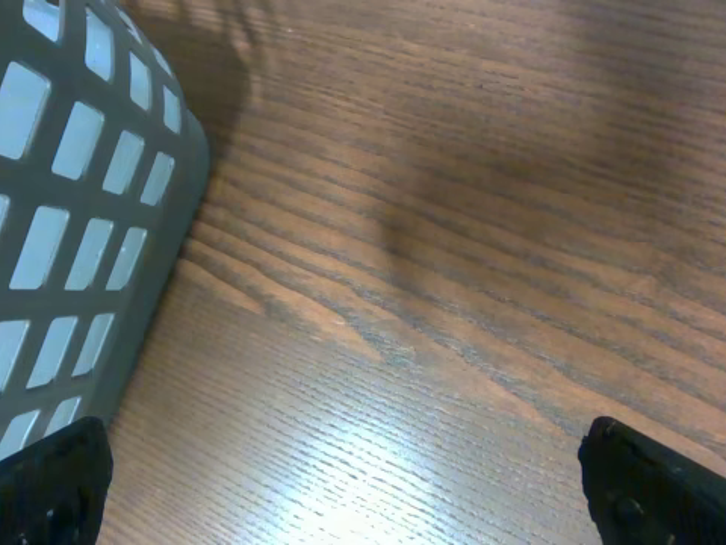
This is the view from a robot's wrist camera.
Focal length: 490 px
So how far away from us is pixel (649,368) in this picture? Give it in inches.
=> 7.7 inches
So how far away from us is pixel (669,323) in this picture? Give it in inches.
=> 7.7 inches
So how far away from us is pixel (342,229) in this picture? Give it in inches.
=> 8.8 inches
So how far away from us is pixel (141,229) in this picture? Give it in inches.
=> 7.2 inches
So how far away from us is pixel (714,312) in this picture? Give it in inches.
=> 7.6 inches
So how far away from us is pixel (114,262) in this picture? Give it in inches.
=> 6.8 inches
